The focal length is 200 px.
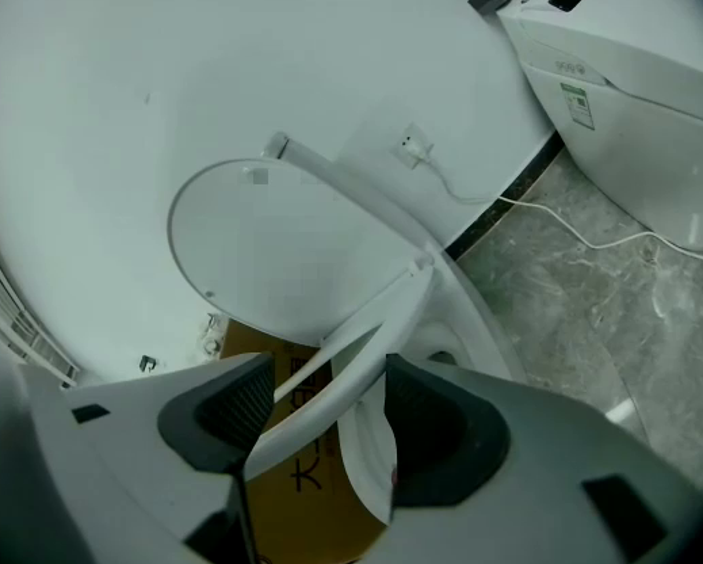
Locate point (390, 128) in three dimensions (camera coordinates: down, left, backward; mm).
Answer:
(-336, -96, -379)

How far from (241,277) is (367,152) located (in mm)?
383

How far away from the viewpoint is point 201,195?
22.3 cm

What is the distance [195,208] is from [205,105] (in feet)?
0.88

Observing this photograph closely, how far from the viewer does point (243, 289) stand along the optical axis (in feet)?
1.16

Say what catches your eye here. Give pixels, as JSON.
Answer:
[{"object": "marble floor", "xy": [598, 331]}, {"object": "cable", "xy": [562, 221]}]

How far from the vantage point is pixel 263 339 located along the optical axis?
52.1 cm

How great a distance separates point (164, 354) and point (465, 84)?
193.3 cm

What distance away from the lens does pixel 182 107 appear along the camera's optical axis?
0.25m

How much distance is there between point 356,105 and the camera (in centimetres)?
33.4

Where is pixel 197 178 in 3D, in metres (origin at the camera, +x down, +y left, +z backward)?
(-0.135, 0.204, -0.205)

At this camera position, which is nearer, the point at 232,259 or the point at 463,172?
the point at 232,259

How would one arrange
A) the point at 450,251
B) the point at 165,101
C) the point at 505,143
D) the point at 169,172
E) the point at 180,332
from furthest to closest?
the point at 180,332
the point at 450,251
the point at 505,143
the point at 169,172
the point at 165,101

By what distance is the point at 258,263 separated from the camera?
31.6 centimetres

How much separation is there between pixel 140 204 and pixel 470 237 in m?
1.05

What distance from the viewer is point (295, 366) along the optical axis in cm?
54.0

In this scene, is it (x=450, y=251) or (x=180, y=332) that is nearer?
(x=450, y=251)

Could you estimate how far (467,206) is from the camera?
1.862ft
